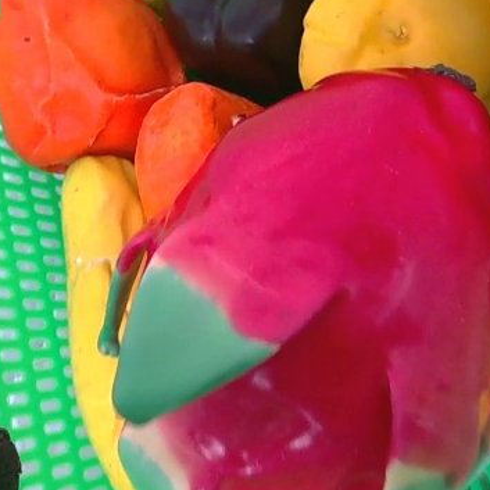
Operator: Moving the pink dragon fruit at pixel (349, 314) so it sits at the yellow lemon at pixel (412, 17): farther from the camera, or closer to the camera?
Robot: Farther
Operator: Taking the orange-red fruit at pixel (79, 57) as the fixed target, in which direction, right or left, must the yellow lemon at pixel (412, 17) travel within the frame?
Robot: Left
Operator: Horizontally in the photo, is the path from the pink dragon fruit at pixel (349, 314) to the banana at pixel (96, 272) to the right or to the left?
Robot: Left
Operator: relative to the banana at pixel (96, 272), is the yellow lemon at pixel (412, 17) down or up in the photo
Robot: Up
